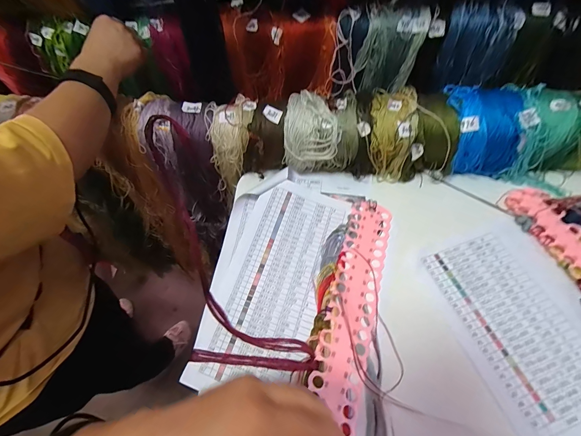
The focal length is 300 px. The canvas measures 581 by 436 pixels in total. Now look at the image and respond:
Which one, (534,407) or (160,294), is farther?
(160,294)

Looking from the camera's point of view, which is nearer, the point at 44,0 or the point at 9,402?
the point at 9,402

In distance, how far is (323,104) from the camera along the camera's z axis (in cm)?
42.3

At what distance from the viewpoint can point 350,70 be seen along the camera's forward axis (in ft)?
1.668

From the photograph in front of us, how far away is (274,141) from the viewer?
0.435m

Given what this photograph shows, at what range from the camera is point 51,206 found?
309mm

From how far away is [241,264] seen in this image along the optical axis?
405 millimetres

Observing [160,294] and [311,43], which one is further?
[160,294]

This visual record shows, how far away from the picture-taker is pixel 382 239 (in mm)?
421

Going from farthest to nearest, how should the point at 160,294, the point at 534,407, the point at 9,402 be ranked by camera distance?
the point at 160,294, the point at 9,402, the point at 534,407

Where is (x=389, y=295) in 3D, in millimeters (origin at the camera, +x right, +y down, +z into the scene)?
(125, 97, 383)

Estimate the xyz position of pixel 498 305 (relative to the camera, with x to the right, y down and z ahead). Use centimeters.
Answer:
(25.2, 10.6, 37.4)

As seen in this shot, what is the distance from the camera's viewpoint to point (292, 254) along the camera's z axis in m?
0.414

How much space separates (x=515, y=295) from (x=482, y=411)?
0.144 meters

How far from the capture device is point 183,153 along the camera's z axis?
17.86 inches

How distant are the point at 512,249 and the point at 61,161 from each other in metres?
0.562

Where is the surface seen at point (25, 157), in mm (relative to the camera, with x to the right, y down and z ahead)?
(-260, -60, 277)

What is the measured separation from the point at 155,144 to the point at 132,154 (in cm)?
4.4

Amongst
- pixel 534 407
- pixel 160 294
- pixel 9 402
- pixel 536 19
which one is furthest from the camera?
pixel 160 294

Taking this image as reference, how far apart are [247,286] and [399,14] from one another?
18.49 inches

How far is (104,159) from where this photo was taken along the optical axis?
458 millimetres

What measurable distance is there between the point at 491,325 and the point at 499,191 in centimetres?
20.7

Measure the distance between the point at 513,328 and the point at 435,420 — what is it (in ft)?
0.467
